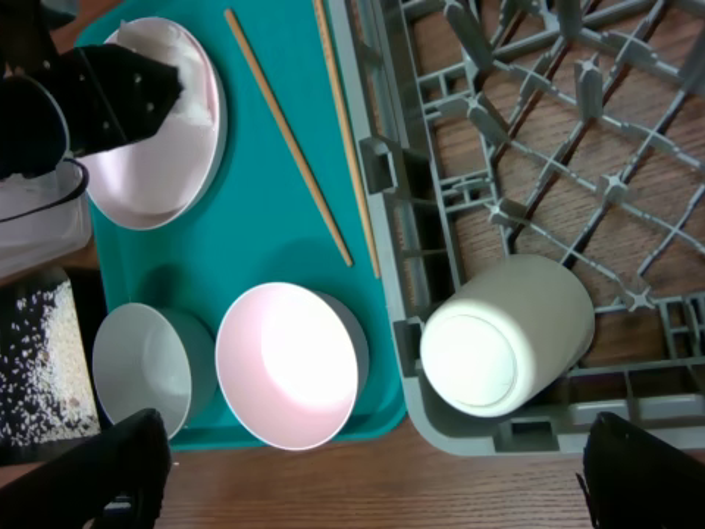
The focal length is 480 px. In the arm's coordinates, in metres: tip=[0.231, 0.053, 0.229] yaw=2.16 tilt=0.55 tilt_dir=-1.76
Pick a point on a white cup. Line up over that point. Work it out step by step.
White cup: pixel (507, 335)
Going straight down, the gripper lands at: (488, 329)
Error right in the image ≈ 0.008 m
Error up in the image ≈ -0.003 m
Image right, in the arm's axes = (cos(yaw), sin(yaw)) = (cos(2.16), sin(2.16)) = (-0.556, 0.831)
Image up, in the arm's axes = (-sin(yaw), cos(yaw)) = (-0.831, -0.556)
Move = error right × image right + error up × image up = 0.008 × (-0.556, 0.831) + (-0.003) × (-0.831, -0.556) = (-0.002, 0.008) m
New position = tip + move = (0.231, 0.053) + (-0.002, 0.008) = (0.229, 0.061) m
Distance to move = √((-0.002)² + 0.008²) = 0.008 m
Already lined up (within 0.02 m)? 0.008 < 0.02, so yes
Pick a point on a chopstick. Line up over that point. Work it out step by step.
Chopstick: pixel (285, 130)
Going straight down, the gripper lands at: (488, 329)
Error right in the image ≈ -0.183 m
Error up in the image ≈ 0.124 m
Image right, in the arm's axes = (cos(yaw), sin(yaw)) = (cos(2.16), sin(2.16)) = (-0.556, 0.831)
Image up, in the arm's axes = (-sin(yaw), cos(yaw)) = (-0.831, -0.556)
Move = error right × image right + error up × image up = -0.183 × (-0.556, 0.831) + 0.124 × (-0.831, -0.556) = (-0.001, -0.221) m
New position = tip + move = (0.231, 0.053) + (-0.001, -0.221) = (0.230, -0.168) m
Distance to move = √((-0.001)² + (-0.221)²) = 0.221 m
Already lined up (within 0.02 m)? 0.221 ≥ 0.02, so no
